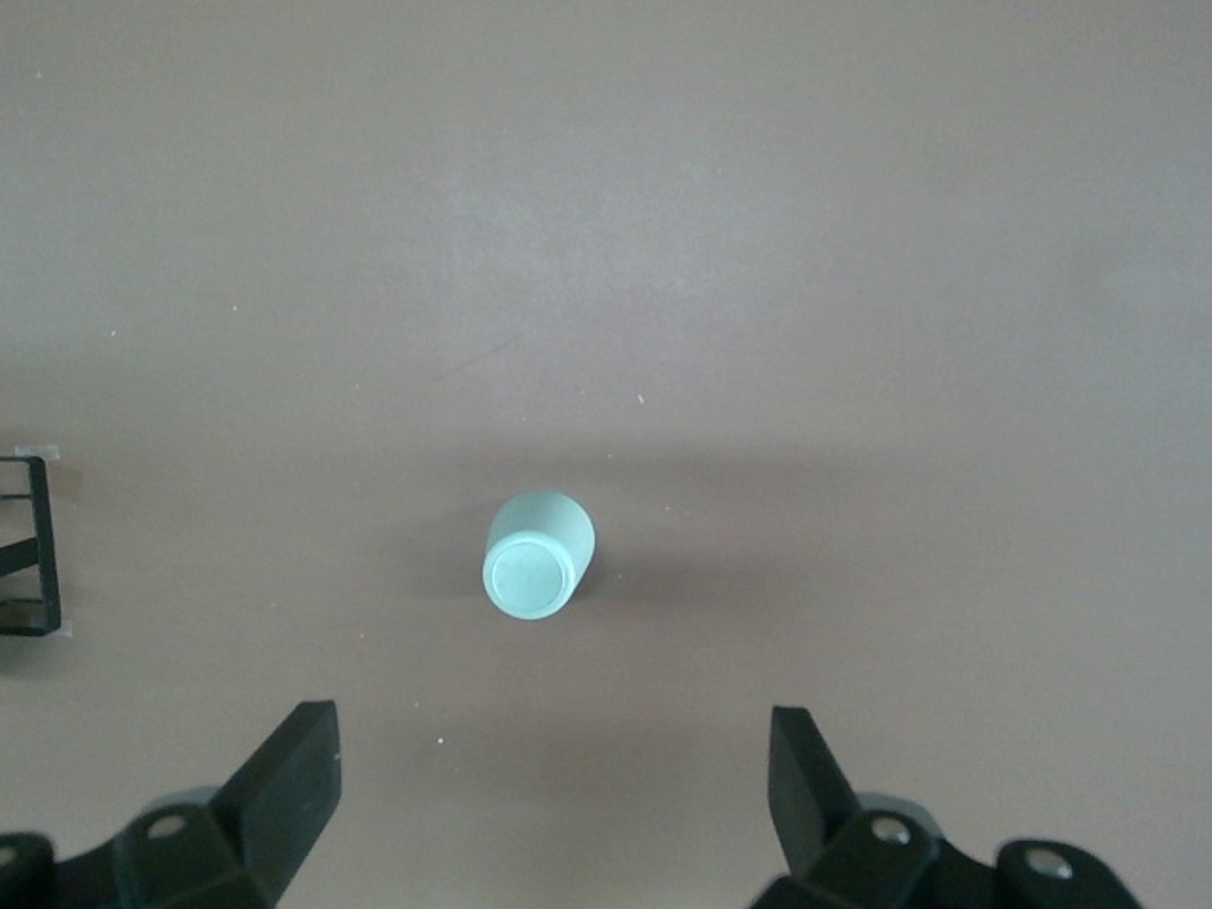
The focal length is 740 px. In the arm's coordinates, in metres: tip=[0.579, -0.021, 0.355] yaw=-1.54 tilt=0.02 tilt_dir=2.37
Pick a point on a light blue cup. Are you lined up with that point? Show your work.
Light blue cup: at (540, 538)
Where the gripper would land: (597, 476)
Gap right in the image ≈ -0.034 m
Gap up in the image ≈ -0.026 m
Image right, in the arm's axes = (cos(yaw), sin(yaw)) = (cos(-1.54), sin(-1.54)) = (0.031, -1.000)
Image up, in the arm's axes = (-sin(yaw), cos(yaw)) = (1.000, 0.031)
Move = gap right * image right + gap up * image up = -0.034 * (0.031, -1.000) + (-0.026) * (1.000, 0.031) = (-0.027, 0.033) m
Target = tip + move = (0.579, -0.021) + (-0.027, 0.033) = (0.552, 0.012) m
Distance to move = sqrt((-0.027)^2 + 0.033^2) = 0.043 m
Lined up (within 0.02 m)? 0.043 >= 0.02, so no
